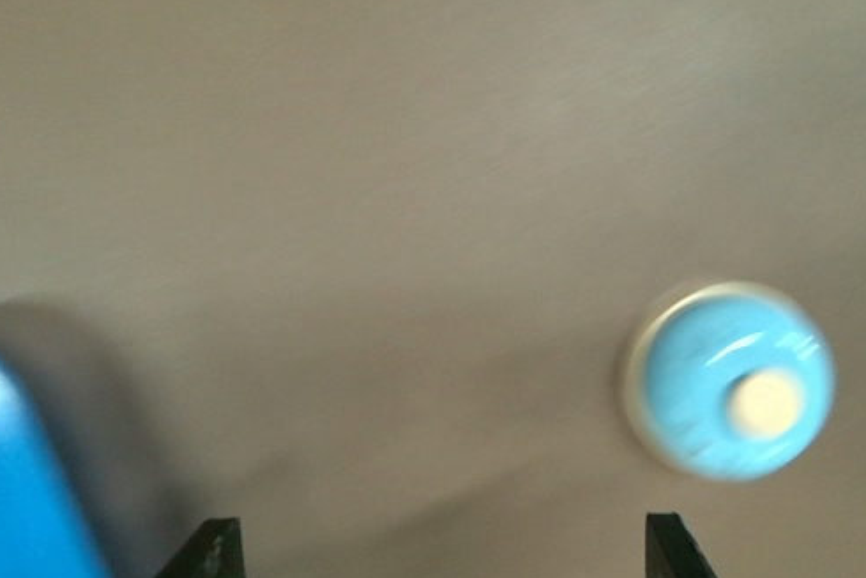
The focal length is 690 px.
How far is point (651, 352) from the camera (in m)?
0.222
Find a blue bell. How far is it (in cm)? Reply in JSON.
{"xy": [732, 379], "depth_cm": 20.4}
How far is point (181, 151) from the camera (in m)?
0.226
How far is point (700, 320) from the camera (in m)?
0.215
